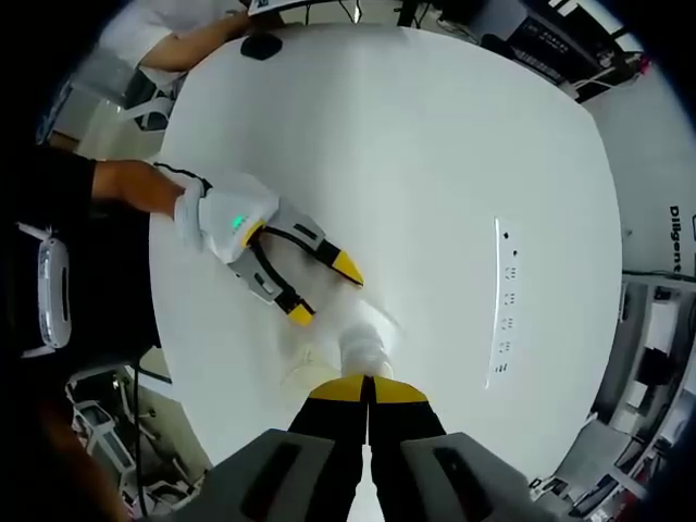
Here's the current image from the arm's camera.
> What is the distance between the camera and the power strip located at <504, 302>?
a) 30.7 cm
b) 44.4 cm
a
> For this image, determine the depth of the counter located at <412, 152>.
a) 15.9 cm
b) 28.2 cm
b
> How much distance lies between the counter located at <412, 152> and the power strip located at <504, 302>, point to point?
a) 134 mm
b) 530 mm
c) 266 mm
c
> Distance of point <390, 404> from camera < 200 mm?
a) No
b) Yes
b
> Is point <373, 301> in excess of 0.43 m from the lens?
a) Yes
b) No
b
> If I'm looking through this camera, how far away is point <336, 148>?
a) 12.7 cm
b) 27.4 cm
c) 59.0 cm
b
